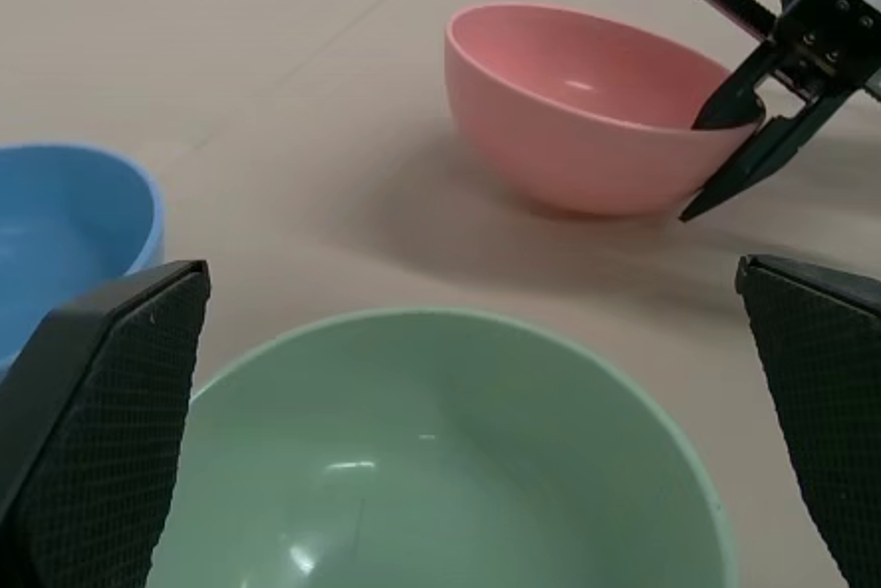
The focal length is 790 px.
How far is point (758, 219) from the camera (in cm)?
31.4
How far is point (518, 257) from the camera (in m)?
0.310
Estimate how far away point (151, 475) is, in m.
0.079
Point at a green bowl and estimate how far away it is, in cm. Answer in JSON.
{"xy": [427, 499], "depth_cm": 22.1}
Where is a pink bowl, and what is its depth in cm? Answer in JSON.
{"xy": [554, 62], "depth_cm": 38.3}
